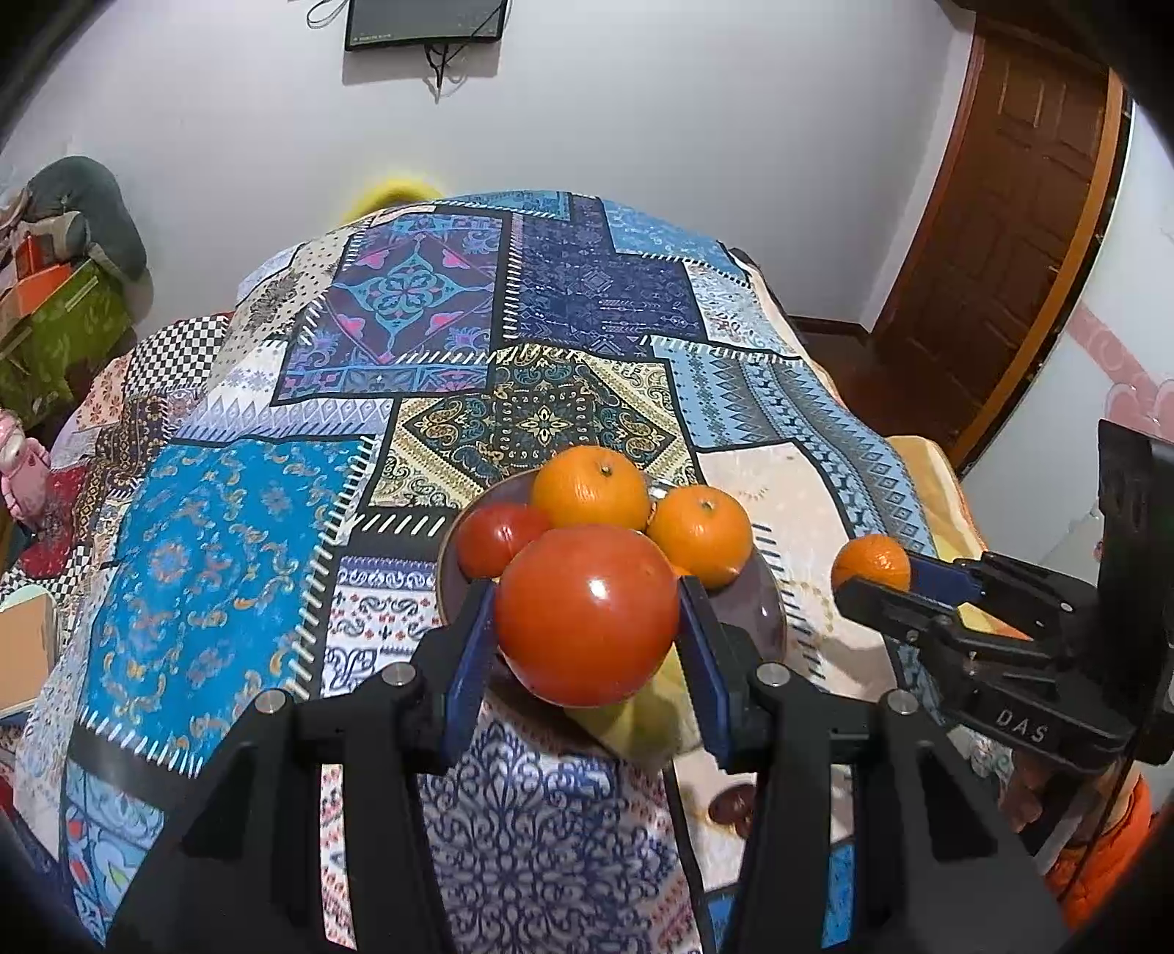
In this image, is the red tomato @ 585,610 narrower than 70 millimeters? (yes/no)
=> Yes
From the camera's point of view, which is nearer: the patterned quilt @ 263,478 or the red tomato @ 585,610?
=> The red tomato
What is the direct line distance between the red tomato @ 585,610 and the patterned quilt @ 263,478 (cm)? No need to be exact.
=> 29 centimeters
